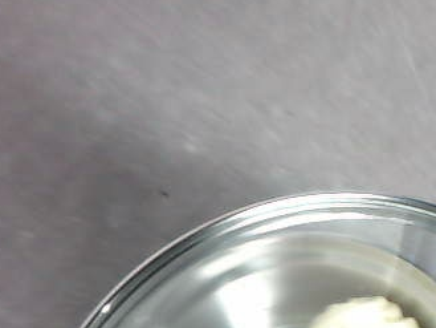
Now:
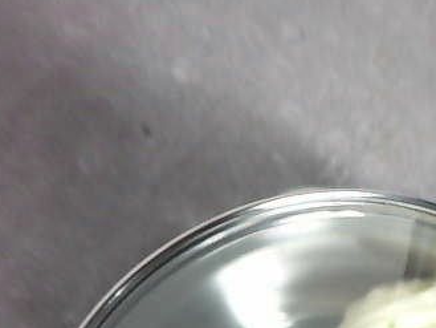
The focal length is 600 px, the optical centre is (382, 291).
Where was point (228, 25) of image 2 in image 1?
[229, 109]
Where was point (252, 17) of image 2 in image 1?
[248, 102]
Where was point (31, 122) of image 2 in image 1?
[71, 189]
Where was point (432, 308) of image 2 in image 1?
[373, 312]
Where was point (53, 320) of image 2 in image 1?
out of view
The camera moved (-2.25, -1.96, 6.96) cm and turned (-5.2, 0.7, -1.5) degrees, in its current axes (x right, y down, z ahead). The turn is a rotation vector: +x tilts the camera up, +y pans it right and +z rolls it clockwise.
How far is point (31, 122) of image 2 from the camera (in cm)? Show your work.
Same point in image 1: (71, 189)
Lens distortion: small
Corrected for the turn = (71, 189) rotated by (5.2, -0.7, 1.5) degrees = (59, 123)
Shift in x = 59 - 31 = 28 px
Pixels from centre = 59 - 382 = -323 px
Depth = (focal length * move right - pixels from centre * move ahead) / shift = (600 * (-2.25) - (-323) * 6.96) / 28 = (-1350 - (-2248.08)) / 28 = 898.08 / 28 = 32.1 cm
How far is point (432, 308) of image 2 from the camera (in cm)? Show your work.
Same point in image 1: (373, 312)
Lens distortion: small
Corrected for the turn = (373, 312) rotated by (5.2, -0.7, 1.5) degrees = (366, 257)
Shift in x = 366 - 432 = -66 px
Pixels from centre = 366 - 382 = -16 px
Depth = (focal length * move right - pixels from centre * move ahead) / shift = (600 * (-2.25) - (-16) * 6.96) / (-66) = (-1350 - (-111.36)) / (-66) = -1238.64 / (-66) = 18.8 cm
